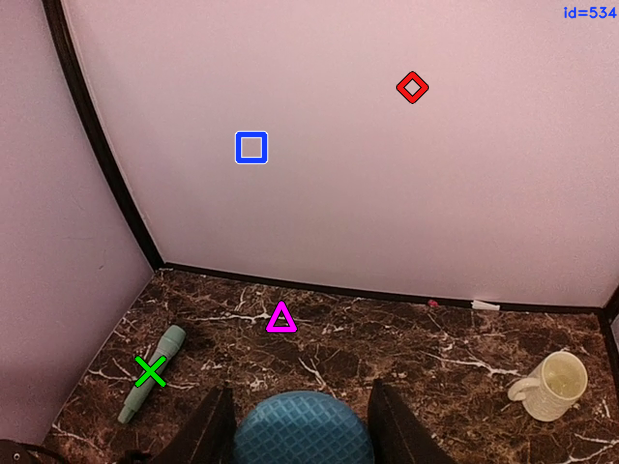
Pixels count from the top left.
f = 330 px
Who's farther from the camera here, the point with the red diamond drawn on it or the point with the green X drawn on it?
point with the green X drawn on it

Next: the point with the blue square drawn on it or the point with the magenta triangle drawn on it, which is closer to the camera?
point with the blue square drawn on it

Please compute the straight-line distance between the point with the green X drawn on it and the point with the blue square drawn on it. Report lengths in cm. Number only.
47.0

